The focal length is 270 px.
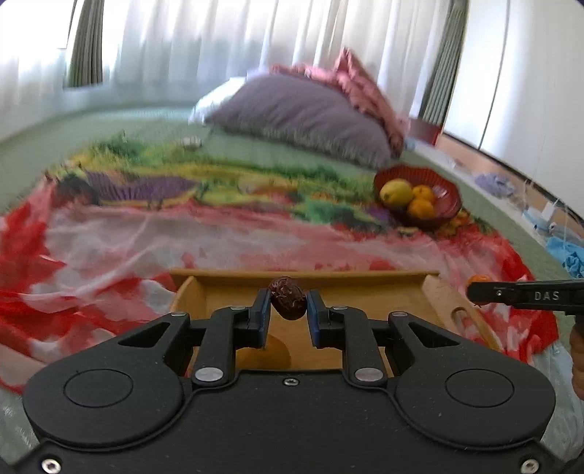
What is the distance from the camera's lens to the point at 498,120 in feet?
3.381

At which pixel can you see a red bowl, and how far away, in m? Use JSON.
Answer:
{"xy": [443, 204], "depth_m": 0.562}

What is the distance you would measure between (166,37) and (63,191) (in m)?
1.279

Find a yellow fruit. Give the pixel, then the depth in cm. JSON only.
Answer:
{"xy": [395, 193], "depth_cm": 54.8}

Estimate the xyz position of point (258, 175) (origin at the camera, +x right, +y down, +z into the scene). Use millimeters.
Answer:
(-69, -116, 567)

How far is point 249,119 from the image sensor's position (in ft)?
2.851

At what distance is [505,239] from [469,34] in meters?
1.471

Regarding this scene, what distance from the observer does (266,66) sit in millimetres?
1307

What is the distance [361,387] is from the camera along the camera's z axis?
5.5 centimetres

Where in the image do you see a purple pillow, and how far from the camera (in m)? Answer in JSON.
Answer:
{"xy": [299, 113], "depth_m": 0.852}

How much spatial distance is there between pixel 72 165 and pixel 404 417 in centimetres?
75.8

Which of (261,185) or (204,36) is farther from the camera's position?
(204,36)

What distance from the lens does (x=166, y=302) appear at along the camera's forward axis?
265mm

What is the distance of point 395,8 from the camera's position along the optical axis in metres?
1.162

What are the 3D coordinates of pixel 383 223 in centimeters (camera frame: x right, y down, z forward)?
(17.8, -1.2, 50.6)

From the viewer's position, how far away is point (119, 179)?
441 mm

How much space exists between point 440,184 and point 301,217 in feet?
1.254

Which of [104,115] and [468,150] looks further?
[468,150]

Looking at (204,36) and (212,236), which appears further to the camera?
(204,36)

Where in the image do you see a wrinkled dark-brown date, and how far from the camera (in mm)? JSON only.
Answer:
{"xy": [287, 298], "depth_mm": 142}

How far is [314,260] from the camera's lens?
385 mm

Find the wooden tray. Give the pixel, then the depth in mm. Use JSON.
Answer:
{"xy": [364, 286], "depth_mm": 343}
